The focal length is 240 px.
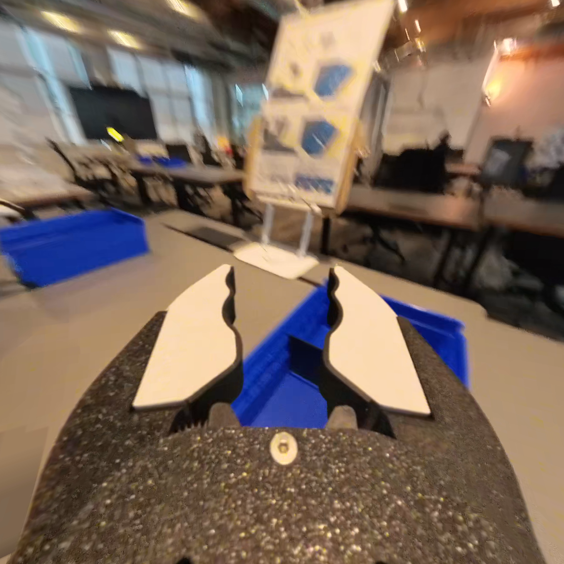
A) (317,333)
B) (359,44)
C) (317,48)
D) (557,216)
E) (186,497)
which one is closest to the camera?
(186,497)

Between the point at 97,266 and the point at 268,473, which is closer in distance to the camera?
the point at 268,473

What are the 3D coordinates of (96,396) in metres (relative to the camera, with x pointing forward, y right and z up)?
(0.061, -0.048, -0.030)

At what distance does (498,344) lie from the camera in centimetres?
46.1

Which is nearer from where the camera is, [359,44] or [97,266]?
[359,44]

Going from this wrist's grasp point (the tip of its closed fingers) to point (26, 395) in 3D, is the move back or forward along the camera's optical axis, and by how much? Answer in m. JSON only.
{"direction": "forward", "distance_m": 0.194}

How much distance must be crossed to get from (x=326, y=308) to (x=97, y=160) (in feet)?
16.112

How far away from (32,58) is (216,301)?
7.092m

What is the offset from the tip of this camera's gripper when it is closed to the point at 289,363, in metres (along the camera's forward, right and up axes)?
(0.218, 0.011, -0.135)

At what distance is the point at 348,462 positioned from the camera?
0.152 ft

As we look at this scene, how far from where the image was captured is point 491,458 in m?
0.051

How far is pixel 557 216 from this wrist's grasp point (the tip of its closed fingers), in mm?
2015

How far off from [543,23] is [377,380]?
7.626m

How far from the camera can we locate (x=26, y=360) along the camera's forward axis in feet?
1.268

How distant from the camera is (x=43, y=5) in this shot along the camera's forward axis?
3573 millimetres

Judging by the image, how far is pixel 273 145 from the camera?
0.662 metres

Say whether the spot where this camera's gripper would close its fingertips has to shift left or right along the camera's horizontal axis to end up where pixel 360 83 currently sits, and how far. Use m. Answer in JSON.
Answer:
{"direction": "right", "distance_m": 0.173}

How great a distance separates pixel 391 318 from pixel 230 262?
649 mm

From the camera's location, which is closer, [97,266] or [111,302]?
[111,302]

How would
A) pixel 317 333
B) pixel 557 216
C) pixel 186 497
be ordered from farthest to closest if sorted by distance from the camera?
1. pixel 557 216
2. pixel 317 333
3. pixel 186 497

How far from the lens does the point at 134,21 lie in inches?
166.54

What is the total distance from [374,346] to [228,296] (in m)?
0.058

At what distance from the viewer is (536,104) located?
4591 mm

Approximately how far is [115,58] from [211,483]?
25.173ft

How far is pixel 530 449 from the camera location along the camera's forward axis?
0.966ft

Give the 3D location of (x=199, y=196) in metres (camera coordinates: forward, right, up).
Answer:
(4.164, -1.450, 1.507)

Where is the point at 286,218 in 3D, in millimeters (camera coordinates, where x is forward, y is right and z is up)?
(3773, 73, 1009)
